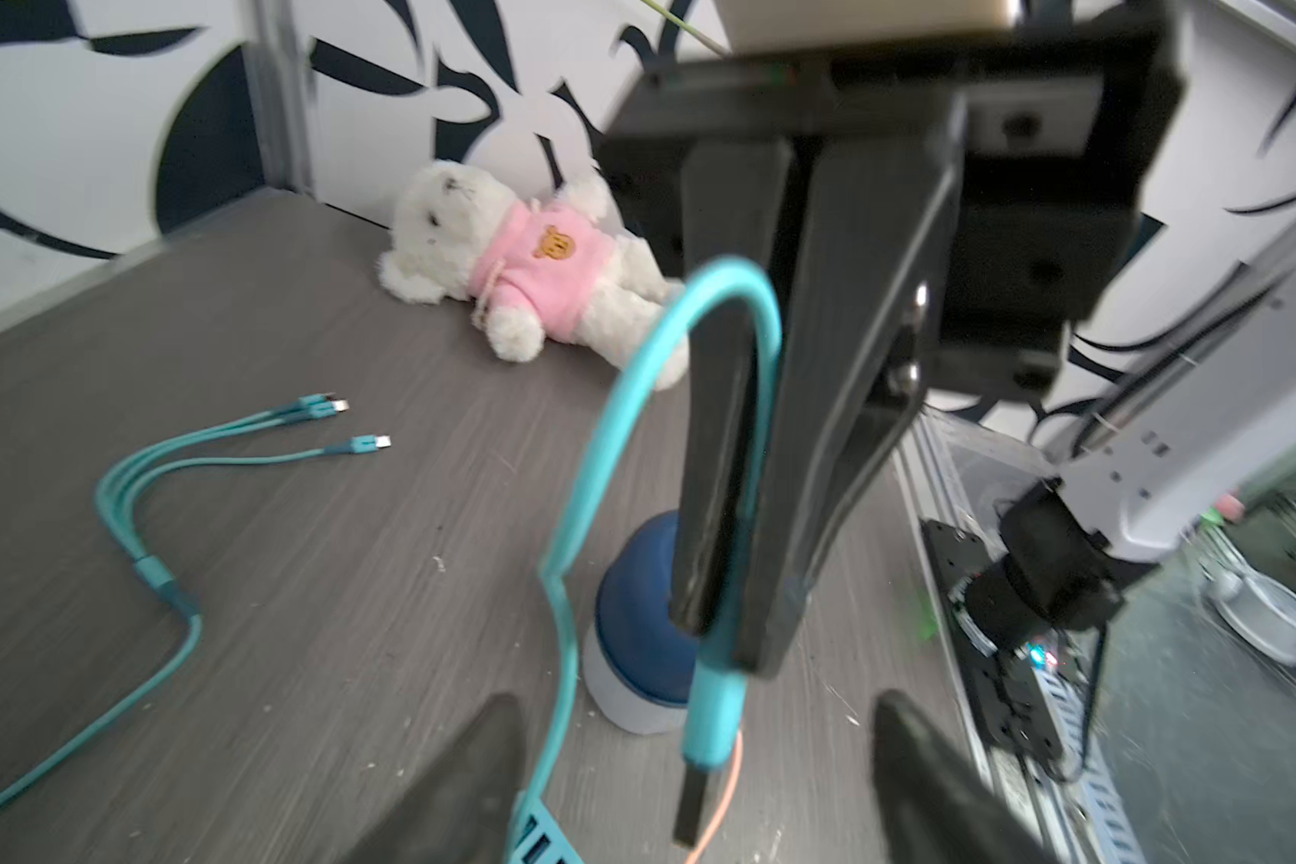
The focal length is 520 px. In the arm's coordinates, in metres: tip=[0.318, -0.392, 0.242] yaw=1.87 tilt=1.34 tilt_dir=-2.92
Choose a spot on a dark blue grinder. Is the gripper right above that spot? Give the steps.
Dark blue grinder: at (640, 627)
Going straight down, the gripper lands at: (688, 721)
Error right in the image ~ 0.019 m (measured parallel to the ground, though from here the point appears left of the landing spot)
Error up in the image ~ 0.092 m
Image right, in the arm's axes = (cos(yaw), sin(yaw)) = (cos(1.87), sin(1.87)) = (-0.295, 0.956)
Image up, in the arm's axes = (-sin(yaw), cos(yaw)) = (-0.956, -0.295)
Move = error right * image right + error up * image up = 0.019 * (-0.295, 0.956) + 0.092 * (-0.956, -0.295) = (-0.094, -0.009) m
Goal = tip + move = (0.318, -0.392) + (-0.094, -0.009) = (0.224, -0.401) m
Length of the move = sqrt((-0.094)**2 + (-0.009)**2) = 0.094 m
Lined up (within 0.02 m)? 0.094 >= 0.02, so no
